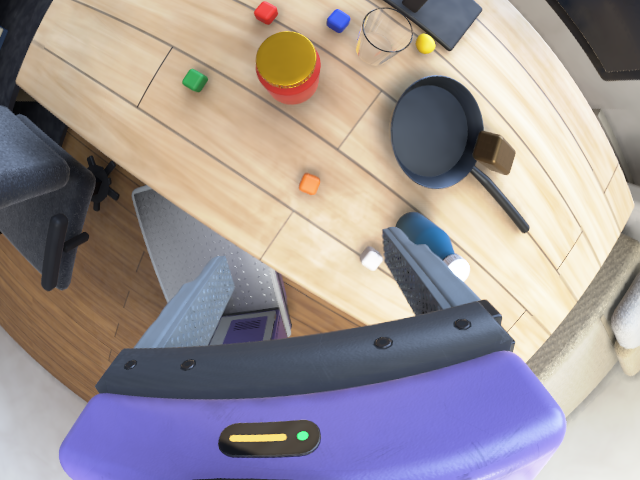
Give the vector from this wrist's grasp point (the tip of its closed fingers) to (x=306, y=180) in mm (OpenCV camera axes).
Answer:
(-11, -101, 243)

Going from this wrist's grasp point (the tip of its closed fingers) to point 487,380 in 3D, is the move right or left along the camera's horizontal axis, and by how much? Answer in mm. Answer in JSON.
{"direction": "right", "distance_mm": 42}

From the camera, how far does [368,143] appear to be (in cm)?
43.9

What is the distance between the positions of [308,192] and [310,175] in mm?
26

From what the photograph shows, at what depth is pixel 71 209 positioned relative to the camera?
67.6 centimetres

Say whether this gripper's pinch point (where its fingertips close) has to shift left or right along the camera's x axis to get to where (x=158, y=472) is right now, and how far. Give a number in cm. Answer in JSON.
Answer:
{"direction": "left", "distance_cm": 2.0}

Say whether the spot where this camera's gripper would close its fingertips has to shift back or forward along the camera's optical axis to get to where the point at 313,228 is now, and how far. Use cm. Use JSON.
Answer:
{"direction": "forward", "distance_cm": 29.7}

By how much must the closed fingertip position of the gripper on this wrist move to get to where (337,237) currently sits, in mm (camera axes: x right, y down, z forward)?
(38, -17, 303)

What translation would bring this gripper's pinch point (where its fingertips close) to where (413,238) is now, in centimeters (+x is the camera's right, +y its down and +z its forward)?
(14.0, -1.5, 21.3)

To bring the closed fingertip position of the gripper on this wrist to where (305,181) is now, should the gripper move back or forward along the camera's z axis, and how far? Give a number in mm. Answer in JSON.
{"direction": "forward", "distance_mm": 244}

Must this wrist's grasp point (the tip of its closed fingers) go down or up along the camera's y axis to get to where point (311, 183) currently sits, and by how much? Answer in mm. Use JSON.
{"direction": "up", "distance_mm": 96}

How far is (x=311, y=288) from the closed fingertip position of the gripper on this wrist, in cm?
34.1

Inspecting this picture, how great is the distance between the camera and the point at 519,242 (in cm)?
50.4

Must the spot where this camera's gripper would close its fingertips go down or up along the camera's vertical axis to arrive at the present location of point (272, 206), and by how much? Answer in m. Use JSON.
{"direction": "up", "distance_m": 0.067}

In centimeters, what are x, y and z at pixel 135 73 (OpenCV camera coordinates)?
(-31.8, -28.7, 37.9)

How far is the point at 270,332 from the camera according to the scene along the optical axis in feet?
3.22

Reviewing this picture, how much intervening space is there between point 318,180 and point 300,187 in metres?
0.03

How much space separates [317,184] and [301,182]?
0.02 m

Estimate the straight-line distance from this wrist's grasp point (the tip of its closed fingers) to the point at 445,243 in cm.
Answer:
24.3

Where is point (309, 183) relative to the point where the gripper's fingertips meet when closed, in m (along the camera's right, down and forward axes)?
(-0.006, -0.096, 0.245)
